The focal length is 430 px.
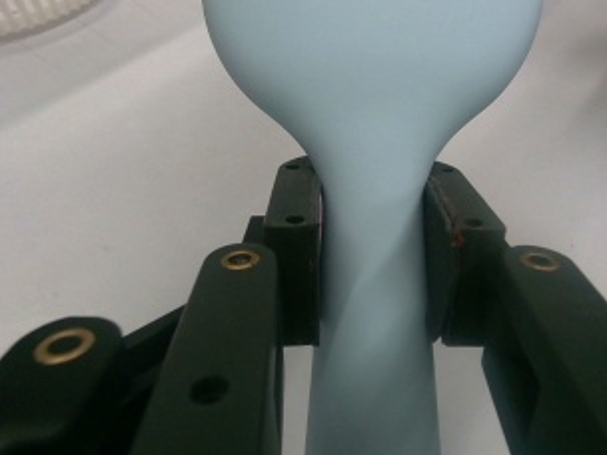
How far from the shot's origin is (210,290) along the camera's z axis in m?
0.07

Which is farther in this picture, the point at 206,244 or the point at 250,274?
the point at 206,244

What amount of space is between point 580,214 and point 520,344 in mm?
167

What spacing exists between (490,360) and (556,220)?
147mm

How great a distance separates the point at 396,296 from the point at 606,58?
10.73 inches

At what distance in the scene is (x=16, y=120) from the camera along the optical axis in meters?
0.20

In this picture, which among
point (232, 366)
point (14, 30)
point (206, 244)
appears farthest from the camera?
point (14, 30)

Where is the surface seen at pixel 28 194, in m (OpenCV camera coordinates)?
(-0.111, -0.013, 0.186)

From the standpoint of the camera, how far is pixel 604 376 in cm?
4.9

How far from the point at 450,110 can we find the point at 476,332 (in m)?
0.04

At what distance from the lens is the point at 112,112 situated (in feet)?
0.69

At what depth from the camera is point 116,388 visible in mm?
62

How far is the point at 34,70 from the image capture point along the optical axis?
0.22 meters

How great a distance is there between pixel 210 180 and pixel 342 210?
11.6cm

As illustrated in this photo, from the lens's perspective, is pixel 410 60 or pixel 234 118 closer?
pixel 410 60

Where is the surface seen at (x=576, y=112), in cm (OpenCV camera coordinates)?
(15.5, -6.5, 23.1)

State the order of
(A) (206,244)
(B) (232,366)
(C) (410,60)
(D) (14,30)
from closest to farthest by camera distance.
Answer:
(B) (232,366)
(C) (410,60)
(A) (206,244)
(D) (14,30)

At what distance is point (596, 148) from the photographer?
0.718ft

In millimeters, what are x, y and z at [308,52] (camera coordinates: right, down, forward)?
(1, -31, 77)

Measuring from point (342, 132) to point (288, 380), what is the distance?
100mm

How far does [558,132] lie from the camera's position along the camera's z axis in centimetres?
22.2

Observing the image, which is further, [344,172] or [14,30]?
[14,30]

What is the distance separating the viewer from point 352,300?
8.9 cm
